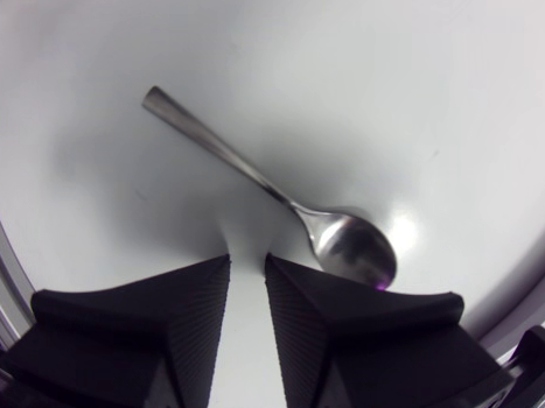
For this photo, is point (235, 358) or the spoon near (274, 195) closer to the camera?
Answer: the spoon near (274, 195)
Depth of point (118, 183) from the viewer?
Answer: 11.3 centimetres
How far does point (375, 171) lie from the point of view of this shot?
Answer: 10.5 centimetres
